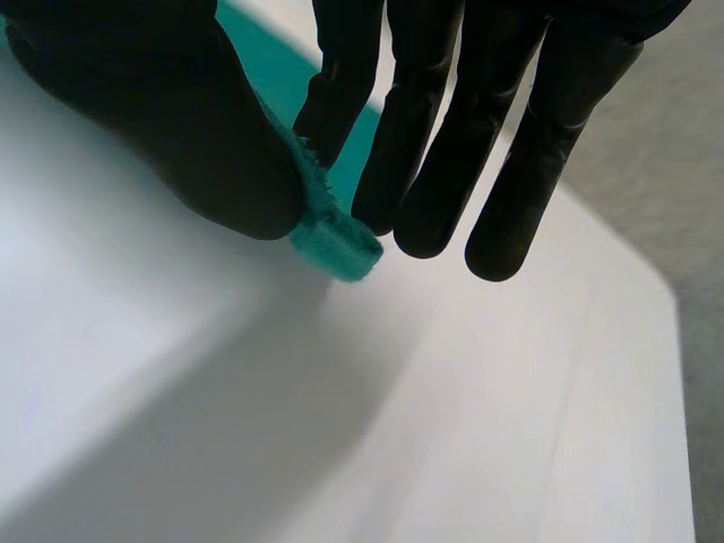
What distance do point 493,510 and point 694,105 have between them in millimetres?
536

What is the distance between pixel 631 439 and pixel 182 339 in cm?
35.4

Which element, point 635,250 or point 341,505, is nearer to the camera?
point 341,505

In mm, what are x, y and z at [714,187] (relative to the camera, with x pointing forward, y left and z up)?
(549, -444, 100)

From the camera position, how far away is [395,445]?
24.5 centimetres

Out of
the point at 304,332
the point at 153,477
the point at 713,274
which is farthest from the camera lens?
the point at 713,274

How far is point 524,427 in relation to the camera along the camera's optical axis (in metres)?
0.300

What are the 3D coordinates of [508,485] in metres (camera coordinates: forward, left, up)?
(0.269, -0.091, -0.133)

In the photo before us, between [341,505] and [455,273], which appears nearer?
[341,505]

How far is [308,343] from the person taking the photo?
25.1 centimetres

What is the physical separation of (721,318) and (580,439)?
17.58 inches

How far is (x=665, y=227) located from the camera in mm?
596

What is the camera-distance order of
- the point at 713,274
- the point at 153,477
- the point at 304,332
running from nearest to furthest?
the point at 153,477
the point at 304,332
the point at 713,274

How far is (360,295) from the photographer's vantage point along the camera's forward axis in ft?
0.947

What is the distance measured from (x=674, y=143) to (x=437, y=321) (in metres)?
0.458

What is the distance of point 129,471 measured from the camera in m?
0.183

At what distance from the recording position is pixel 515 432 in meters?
0.293

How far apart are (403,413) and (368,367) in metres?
0.033

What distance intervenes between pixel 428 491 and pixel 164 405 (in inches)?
5.68

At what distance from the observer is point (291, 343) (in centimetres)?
24.6

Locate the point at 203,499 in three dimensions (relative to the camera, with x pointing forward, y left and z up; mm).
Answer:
(190, 66, -99)

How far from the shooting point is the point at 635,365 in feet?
1.398

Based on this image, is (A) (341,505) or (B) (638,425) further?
(B) (638,425)
